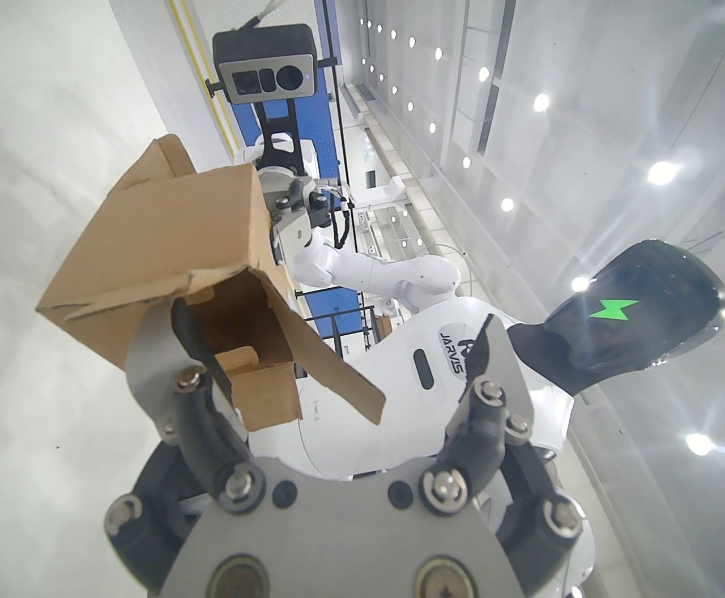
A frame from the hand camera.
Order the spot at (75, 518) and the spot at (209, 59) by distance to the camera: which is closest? The spot at (75, 518), by the look of it.
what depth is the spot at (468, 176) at I'd estimate 4.97 metres.
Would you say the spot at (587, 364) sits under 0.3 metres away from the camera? no
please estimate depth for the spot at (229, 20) Roughly 2.00 metres.
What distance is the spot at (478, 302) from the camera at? 0.51 metres, roughly.
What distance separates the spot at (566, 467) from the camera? Roughly 3.91 metres.
